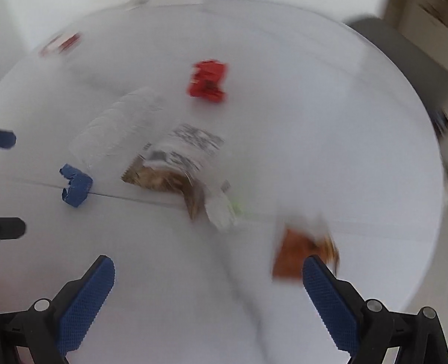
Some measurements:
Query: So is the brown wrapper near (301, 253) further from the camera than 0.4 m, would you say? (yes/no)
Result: no
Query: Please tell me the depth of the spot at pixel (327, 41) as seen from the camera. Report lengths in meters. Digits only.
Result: 0.460
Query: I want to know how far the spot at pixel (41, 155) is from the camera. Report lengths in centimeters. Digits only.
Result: 26.7
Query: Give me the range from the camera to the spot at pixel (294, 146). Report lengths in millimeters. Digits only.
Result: 278
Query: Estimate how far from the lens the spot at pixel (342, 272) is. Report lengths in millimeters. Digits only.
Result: 202
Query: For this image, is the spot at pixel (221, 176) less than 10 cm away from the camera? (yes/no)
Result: no
